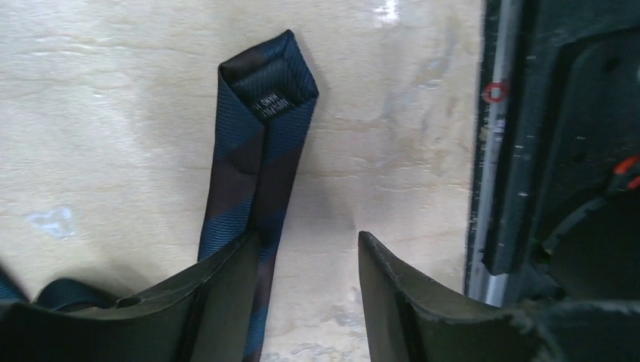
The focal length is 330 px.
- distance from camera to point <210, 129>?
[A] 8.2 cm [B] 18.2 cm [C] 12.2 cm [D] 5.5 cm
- C
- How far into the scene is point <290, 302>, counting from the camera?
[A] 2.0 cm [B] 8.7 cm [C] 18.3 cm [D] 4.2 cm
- C
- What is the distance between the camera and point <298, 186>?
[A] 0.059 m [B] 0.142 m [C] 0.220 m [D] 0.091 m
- B
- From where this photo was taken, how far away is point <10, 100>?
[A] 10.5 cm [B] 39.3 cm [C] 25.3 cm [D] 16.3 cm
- A
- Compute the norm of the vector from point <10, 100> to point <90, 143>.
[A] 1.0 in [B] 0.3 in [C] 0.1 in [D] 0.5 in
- A
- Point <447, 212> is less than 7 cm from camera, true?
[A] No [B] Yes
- A
